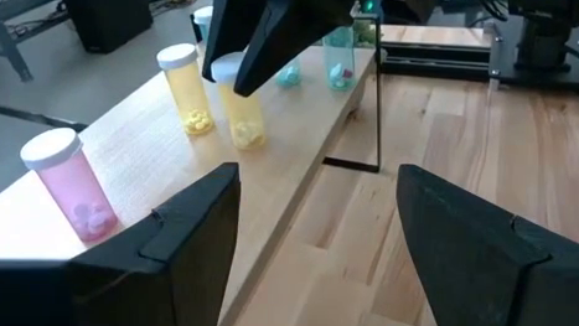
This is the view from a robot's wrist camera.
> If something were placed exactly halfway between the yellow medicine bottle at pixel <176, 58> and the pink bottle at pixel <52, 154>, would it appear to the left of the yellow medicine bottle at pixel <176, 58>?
yes
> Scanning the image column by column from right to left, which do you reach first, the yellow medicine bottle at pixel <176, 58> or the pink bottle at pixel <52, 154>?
the yellow medicine bottle
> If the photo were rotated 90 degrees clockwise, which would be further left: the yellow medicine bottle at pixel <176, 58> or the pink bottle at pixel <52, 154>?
the pink bottle
